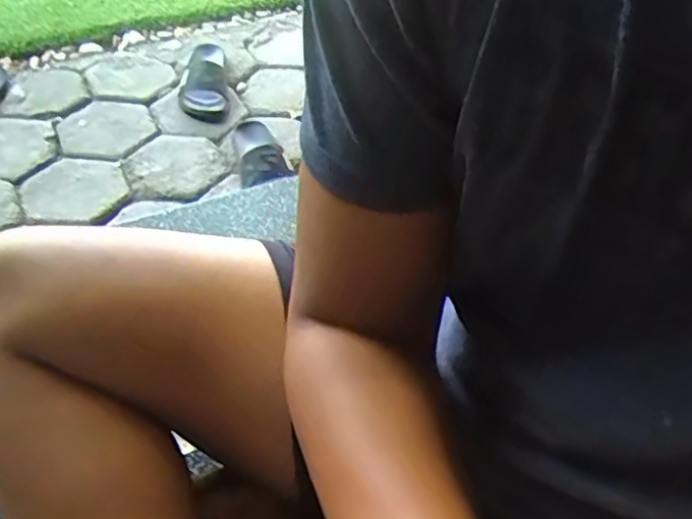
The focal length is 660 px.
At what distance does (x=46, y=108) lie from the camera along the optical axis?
1.497 m

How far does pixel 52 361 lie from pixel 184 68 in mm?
1279

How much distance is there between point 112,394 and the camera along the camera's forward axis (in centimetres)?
47.8

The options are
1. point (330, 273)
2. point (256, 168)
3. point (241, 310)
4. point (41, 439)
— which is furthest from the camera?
point (256, 168)

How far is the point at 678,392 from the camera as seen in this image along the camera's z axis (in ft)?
0.862

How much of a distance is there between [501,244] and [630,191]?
68 millimetres

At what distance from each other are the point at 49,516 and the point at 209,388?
0.464 feet

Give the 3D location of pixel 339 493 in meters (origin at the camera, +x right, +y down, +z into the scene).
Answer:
(-0.003, 0.108, 0.306)

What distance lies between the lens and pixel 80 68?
1.563 meters

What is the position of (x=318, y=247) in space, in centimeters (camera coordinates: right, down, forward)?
(-1.6, -0.7, 37.1)

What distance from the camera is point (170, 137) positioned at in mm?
1439

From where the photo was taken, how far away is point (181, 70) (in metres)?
1.608

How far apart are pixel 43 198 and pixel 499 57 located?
1177 mm

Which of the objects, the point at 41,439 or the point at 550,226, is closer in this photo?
the point at 550,226

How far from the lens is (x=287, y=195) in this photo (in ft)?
3.642

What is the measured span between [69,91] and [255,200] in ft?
2.361

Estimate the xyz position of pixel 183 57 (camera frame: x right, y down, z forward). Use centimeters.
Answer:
(-39.6, -49.3, 161.6)

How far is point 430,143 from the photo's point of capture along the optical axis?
283 millimetres

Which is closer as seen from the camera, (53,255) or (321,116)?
(321,116)

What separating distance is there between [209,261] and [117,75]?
3.925ft

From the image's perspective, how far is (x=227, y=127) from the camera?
57.31 inches

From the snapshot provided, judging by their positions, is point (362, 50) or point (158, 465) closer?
point (362, 50)

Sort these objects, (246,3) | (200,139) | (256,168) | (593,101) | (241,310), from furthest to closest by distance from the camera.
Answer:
(246,3) > (200,139) > (256,168) > (241,310) > (593,101)
